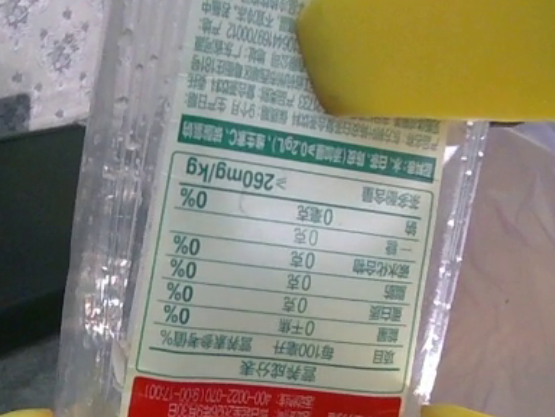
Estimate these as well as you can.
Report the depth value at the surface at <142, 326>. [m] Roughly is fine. 0.07 m
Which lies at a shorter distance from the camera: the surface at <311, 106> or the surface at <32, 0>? the surface at <311, 106>
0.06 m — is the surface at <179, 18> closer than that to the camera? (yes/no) no
